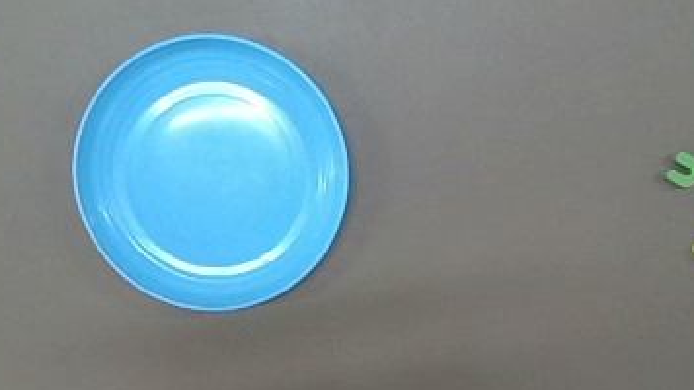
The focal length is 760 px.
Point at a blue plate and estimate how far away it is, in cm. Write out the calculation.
Location: (209, 151)
Endpoints: (73, 172), (347, 172)
Size in pixels = 347 - 73 = 274 px
Real size ~ 19.8 cm
Distance = focal length * real size / size in pixels = 760 * 19.8 / 274 = 54.9 cm
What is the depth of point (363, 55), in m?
0.551
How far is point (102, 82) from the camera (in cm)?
55.3
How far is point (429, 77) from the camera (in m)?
0.555
